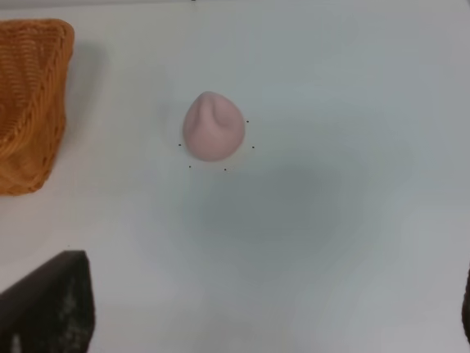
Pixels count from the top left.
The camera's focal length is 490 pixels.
Hey, is the peach within 50 cm of your fingertips right now? Yes
